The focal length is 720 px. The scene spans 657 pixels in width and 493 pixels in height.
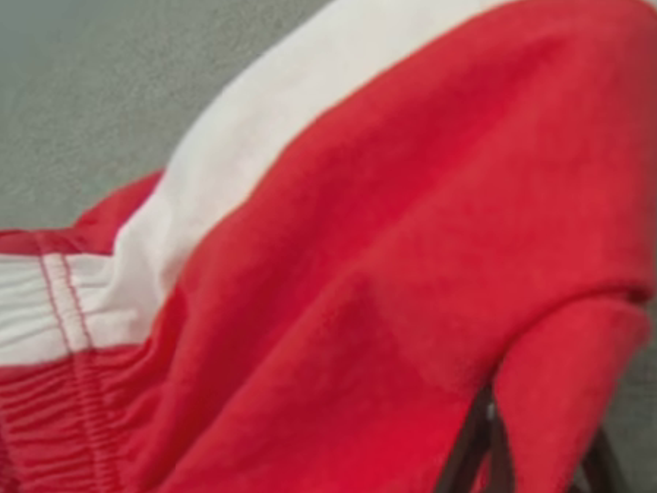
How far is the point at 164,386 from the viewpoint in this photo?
153mm

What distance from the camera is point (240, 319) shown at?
141mm

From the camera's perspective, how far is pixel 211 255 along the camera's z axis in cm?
14.7

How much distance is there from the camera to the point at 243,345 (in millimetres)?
142

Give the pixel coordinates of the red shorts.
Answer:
[269,405]

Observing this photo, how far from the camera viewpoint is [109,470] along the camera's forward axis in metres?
0.154

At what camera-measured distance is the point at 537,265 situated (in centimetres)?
9.5

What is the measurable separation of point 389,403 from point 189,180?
0.072m

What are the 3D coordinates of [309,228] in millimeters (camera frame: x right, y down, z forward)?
(-3, -3, 133)

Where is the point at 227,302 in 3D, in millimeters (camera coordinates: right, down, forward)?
(-18, 11, 140)

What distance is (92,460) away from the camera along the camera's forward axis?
0.155m

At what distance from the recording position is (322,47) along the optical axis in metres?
0.146
